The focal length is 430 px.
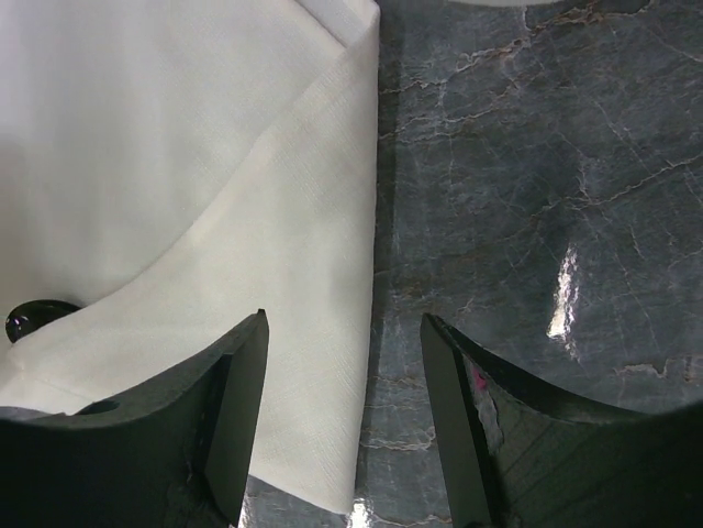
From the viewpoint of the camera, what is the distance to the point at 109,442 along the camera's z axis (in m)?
0.052

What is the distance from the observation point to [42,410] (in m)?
0.267

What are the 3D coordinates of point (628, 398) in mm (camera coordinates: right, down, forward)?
(105, 50, 160)

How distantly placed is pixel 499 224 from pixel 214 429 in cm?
12.6

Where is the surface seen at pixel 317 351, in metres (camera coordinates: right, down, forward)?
(-0.014, 0.039, 0.195)

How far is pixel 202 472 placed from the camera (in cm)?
8.4

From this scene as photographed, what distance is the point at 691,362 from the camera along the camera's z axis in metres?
0.151

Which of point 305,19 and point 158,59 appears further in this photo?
point 158,59

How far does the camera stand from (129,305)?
24.1 centimetres

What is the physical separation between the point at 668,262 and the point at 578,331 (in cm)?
3.8

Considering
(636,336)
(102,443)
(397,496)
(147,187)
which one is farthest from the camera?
(147,187)

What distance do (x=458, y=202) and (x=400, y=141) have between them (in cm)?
3.5

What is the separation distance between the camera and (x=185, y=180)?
0.216m

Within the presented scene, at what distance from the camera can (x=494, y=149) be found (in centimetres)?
16.3

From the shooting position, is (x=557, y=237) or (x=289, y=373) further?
(x=289, y=373)

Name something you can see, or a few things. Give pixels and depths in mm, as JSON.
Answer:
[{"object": "spoon", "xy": [28, 319], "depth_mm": 244}]

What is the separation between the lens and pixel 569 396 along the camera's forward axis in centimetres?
8.0

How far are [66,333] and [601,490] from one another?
26.2 cm
